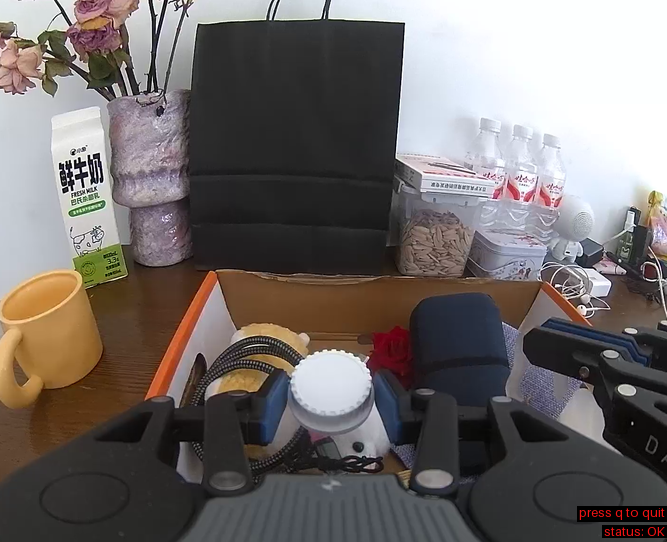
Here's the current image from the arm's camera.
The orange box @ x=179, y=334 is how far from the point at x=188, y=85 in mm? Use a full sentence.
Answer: A string stretched from the point at x=188, y=85 to the orange box @ x=179, y=334 would measure 405mm.
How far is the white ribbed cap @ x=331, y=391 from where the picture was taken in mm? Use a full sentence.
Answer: The camera sees the white ribbed cap @ x=331, y=391 at a depth of 134mm.
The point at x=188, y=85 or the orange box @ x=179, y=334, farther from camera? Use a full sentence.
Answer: Between the point at x=188, y=85 and the orange box @ x=179, y=334, the one lying at greater depth is the point at x=188, y=85.
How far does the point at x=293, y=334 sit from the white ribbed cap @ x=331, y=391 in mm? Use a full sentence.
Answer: Measured in 3D, the distance from the white ribbed cap @ x=331, y=391 to the point at x=293, y=334 is 127mm.
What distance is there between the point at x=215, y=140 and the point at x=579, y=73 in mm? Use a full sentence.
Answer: Between the point at x=215, y=140 and the point at x=579, y=73, the distance is 614mm.
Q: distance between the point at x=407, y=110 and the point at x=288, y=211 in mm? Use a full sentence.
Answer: Measured in 3D, the distance from the point at x=407, y=110 to the point at x=288, y=211 is 240mm.
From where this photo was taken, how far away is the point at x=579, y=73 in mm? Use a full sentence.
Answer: The distance from the camera to the point at x=579, y=73 is 440mm.
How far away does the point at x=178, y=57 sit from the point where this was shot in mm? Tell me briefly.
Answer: From the lens, the point at x=178, y=57 is about 417mm away.
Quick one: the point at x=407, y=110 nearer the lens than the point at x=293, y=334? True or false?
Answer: false
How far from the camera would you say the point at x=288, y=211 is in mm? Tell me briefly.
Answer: From the lens, the point at x=288, y=211 is about 432mm away.
